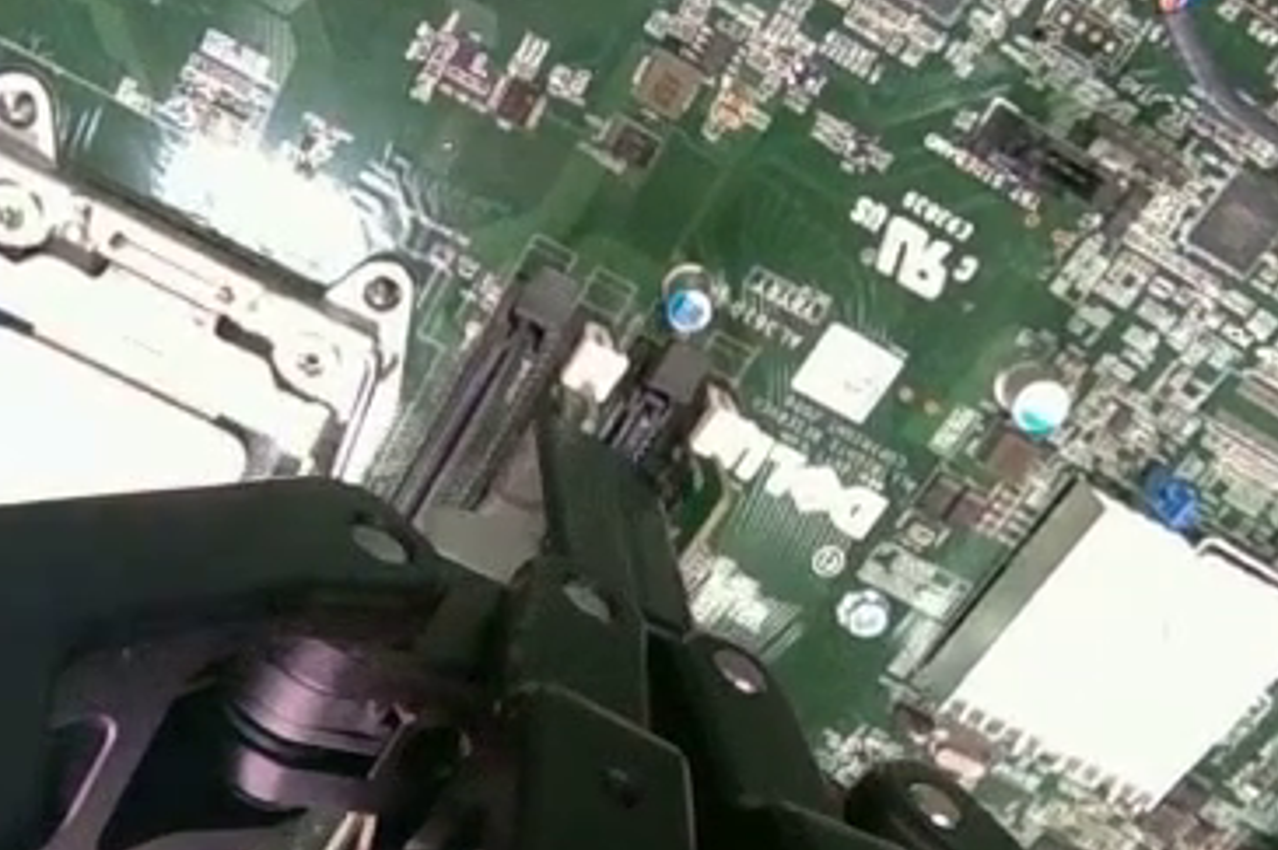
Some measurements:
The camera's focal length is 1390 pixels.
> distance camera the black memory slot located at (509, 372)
Roughly 206 mm from the viewpoint.
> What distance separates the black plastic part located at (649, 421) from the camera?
I'd estimate 205 mm.
